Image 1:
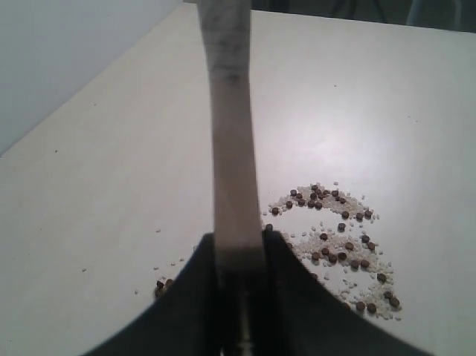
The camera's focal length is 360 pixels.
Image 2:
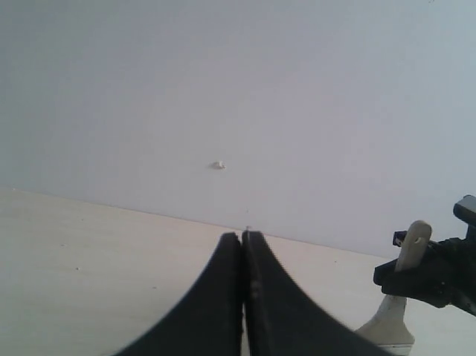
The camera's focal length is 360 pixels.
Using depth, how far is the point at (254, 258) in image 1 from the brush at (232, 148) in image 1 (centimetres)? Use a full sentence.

The direct distance between the point at (254, 258) in image 1 and the brush at (232, 148) in image 1 works out to 3cm.

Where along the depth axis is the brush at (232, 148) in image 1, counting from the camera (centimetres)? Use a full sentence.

The distance from the camera to the brush at (232, 148) in image 1 is 10cm.

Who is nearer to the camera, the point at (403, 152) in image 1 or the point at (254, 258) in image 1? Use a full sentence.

Of the two, the point at (403, 152) in image 1 and the point at (254, 258) in image 1, the one nearest the camera is the point at (254, 258) in image 1.

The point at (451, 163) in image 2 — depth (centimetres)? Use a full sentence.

Along the camera's viewing axis, the point at (451, 163) in image 2 is 81cm out.

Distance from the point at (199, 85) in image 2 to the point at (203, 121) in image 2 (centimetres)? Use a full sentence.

The distance separating the point at (203, 121) in image 2 and the point at (199, 85) in image 2 is roughly 7cm.

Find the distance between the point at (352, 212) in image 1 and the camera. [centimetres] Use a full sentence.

The camera is separated from the point at (352, 212) in image 1 by 41cm.

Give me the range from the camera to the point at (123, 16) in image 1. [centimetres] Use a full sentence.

The point at (123, 16) in image 1 lies at roughly 68cm from the camera.

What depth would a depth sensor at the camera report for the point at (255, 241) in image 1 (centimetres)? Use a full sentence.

The point at (255, 241) in image 1 lies at roughly 9cm from the camera.

